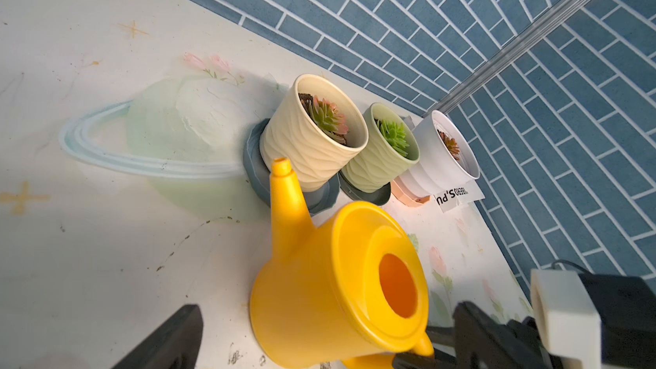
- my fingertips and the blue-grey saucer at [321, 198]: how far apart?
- 9.6 in
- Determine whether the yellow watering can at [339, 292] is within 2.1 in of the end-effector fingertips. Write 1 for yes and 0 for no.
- 1
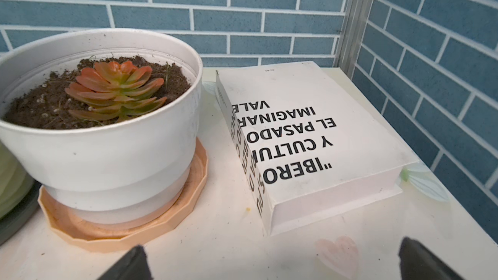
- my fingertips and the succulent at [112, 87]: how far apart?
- 6.4 in
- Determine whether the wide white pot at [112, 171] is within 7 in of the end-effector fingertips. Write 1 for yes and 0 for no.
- 1
